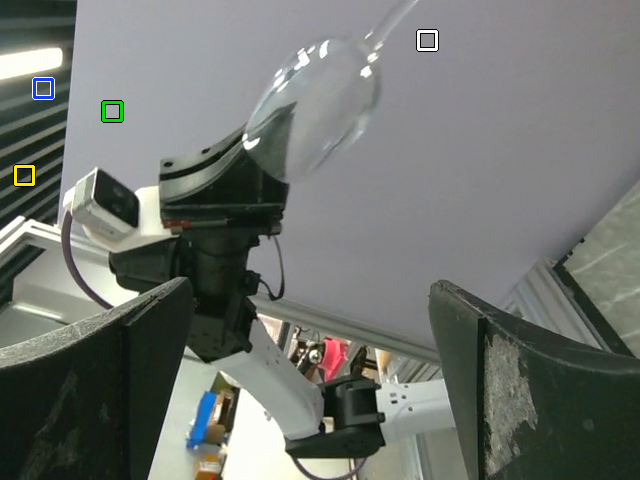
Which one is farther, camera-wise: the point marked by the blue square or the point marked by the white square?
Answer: The point marked by the blue square.
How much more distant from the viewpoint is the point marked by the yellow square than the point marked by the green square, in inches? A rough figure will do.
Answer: 81 inches.
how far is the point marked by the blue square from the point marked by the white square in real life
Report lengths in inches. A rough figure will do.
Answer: 117 inches.
